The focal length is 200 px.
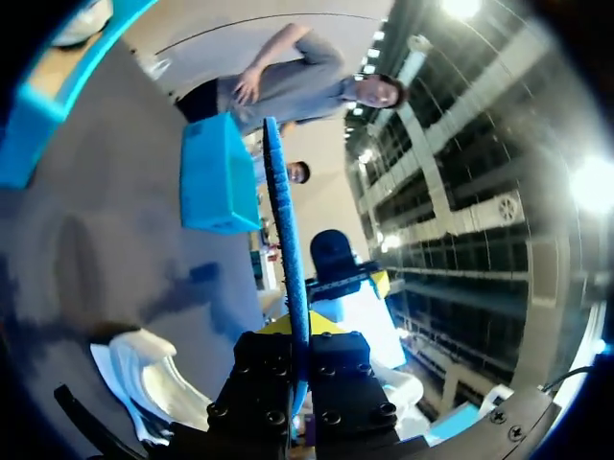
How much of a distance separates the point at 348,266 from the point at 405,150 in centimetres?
525.5

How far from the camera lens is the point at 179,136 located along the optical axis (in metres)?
0.434

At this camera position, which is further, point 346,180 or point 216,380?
point 346,180

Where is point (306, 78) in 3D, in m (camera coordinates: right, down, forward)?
(0.005, -0.694, 0.704)

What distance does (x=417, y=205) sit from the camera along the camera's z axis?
4.477 meters

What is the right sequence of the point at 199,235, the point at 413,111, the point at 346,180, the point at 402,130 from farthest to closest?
the point at 402,130
the point at 413,111
the point at 346,180
the point at 199,235

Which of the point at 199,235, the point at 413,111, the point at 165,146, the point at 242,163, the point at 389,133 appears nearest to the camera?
the point at 165,146

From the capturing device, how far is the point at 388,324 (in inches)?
71.25

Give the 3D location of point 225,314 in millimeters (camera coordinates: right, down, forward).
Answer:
(-261, 265, 596)

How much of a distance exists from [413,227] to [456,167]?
6.866 feet

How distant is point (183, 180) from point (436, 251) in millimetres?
5077

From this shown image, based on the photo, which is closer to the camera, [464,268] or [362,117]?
[464,268]

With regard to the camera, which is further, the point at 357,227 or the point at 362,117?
the point at 362,117

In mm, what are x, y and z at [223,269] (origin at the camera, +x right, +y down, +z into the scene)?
(-291, 125, 670)

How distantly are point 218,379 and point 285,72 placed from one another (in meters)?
1.146

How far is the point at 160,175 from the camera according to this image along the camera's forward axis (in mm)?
353

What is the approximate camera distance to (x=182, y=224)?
17.38 inches

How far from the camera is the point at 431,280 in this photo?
4372 millimetres

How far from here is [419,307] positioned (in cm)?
478.4

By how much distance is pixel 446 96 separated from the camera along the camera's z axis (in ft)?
8.516

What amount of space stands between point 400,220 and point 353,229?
11.017ft

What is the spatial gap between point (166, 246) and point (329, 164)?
8.638ft

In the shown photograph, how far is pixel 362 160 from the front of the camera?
6.201 m
